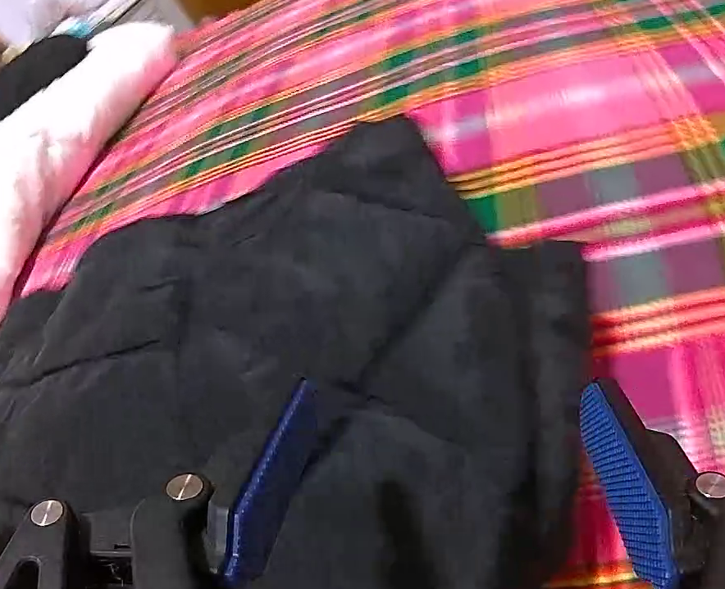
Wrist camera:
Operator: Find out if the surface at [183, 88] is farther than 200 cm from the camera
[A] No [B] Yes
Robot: A
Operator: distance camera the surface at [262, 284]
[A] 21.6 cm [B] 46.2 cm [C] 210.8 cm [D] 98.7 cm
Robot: A
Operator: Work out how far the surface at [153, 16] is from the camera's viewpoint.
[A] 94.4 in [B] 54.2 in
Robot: B
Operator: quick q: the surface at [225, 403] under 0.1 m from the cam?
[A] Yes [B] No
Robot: B
